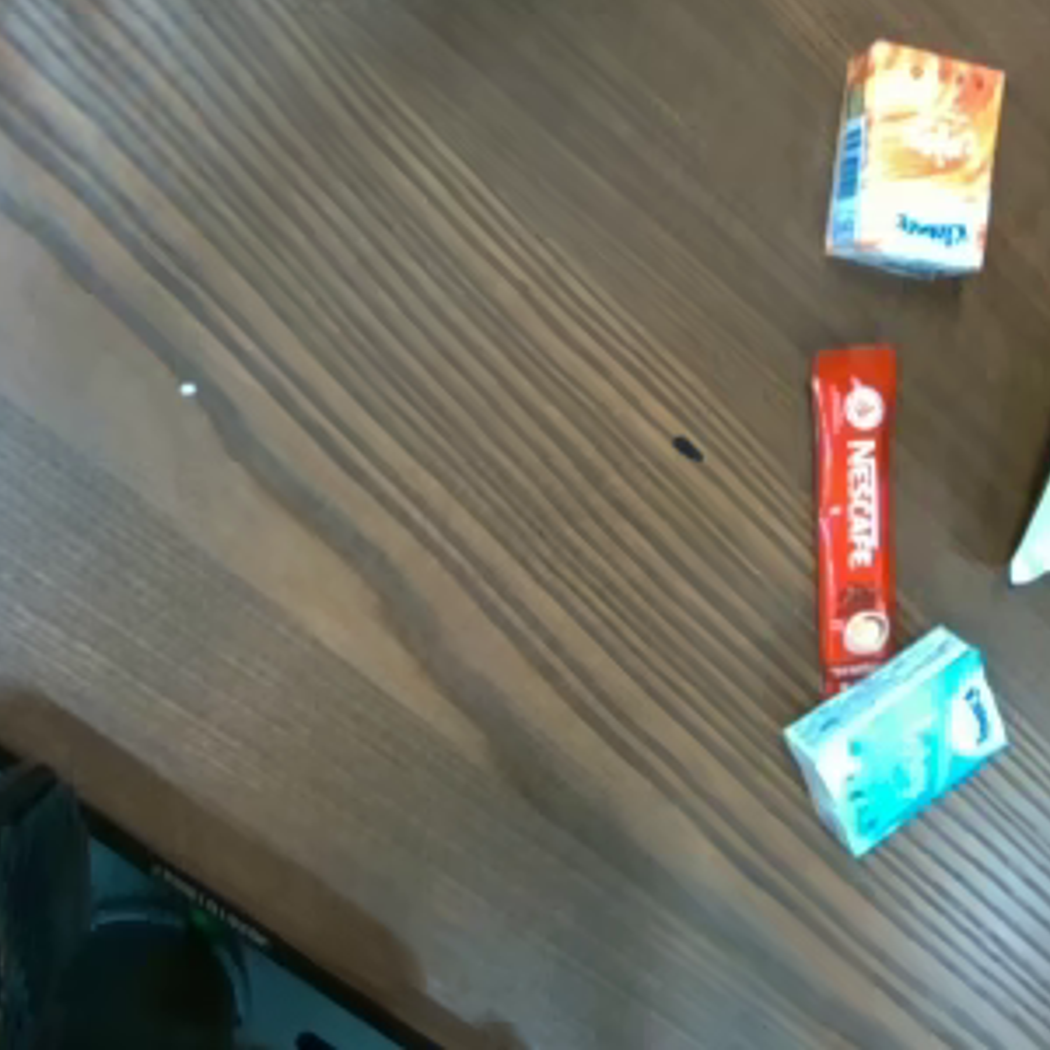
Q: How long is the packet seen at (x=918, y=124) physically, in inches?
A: About 3.0 inches
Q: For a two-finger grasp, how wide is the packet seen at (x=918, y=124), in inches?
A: About 2.1 inches
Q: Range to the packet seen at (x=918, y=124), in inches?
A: About 15.6 inches
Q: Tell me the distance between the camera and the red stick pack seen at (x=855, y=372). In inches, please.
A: About 16.3 inches
